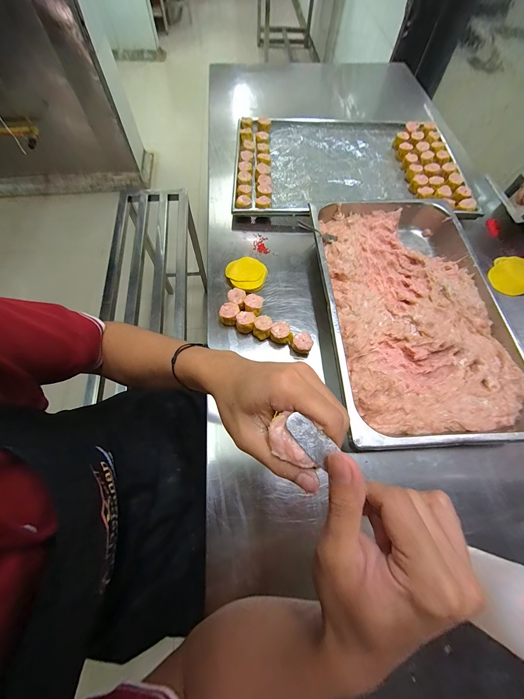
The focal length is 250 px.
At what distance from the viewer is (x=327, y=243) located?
0.55 metres

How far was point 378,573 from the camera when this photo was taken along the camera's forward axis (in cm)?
14.4

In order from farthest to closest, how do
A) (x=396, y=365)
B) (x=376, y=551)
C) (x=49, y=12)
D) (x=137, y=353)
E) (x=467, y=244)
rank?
(x=49, y=12) → (x=467, y=244) → (x=396, y=365) → (x=137, y=353) → (x=376, y=551)

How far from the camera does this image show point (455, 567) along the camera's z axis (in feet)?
0.47

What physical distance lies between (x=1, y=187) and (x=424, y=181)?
277.9 cm

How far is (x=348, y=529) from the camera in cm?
15.3

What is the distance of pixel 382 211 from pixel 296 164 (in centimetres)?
31.9

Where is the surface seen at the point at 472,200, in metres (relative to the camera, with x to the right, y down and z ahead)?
(0.525, -0.373, 0.630)

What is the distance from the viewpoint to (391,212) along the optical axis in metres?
0.59

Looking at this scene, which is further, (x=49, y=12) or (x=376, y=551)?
(x=49, y=12)

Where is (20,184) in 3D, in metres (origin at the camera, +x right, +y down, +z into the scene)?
(-1.816, -1.244, 1.899)

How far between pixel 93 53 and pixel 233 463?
7.258 feet

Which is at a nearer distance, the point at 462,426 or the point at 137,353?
the point at 137,353

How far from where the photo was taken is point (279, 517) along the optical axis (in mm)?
373

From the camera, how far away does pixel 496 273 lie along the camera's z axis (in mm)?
577

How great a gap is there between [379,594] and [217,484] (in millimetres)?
299

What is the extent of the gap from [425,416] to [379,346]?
130mm

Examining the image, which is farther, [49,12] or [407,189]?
[49,12]

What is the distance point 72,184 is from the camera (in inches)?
73.97

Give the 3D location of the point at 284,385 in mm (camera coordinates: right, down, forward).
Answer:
(16, 26, 178)

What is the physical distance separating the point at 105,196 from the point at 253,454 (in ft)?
8.12

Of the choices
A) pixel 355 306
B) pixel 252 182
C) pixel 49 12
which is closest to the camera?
pixel 355 306

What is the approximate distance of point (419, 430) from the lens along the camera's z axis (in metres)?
0.38
